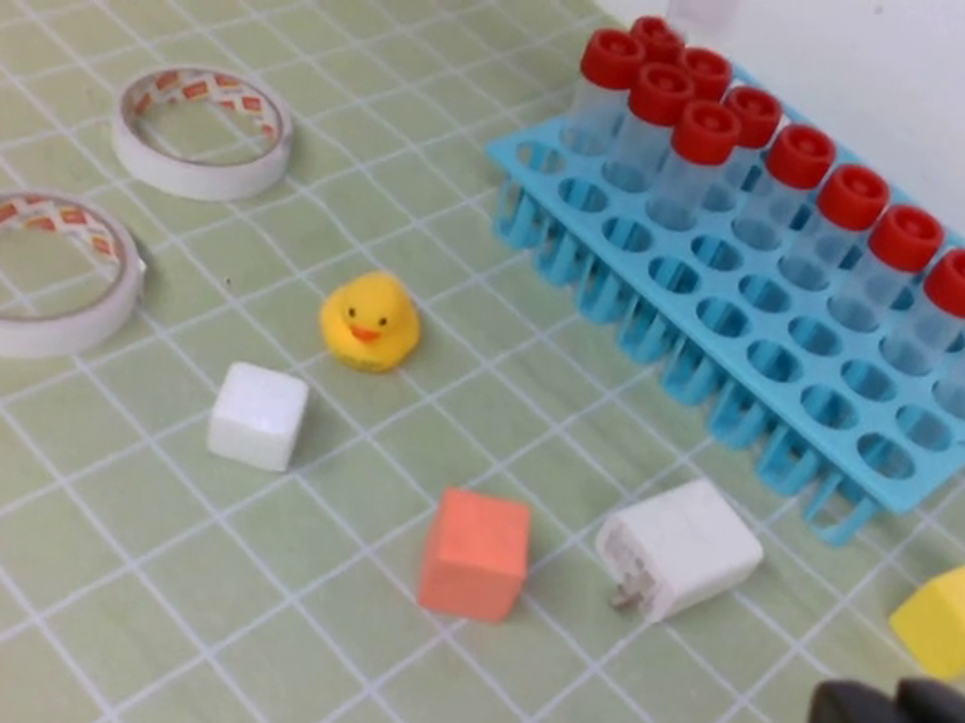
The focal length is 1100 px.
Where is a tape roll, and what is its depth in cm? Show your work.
Pixel: (187, 178)
Edge pixels: (112, 134), (292, 134)
Size in pixels = 292 - 112 = 180 px
Actual size: about 9.5 cm
Depth = focal length * actual size / size in pixels = 1100 * 9.5 / 180 = 58.1 cm
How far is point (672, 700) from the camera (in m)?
0.465
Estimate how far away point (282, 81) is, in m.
0.666
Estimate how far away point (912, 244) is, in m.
0.522
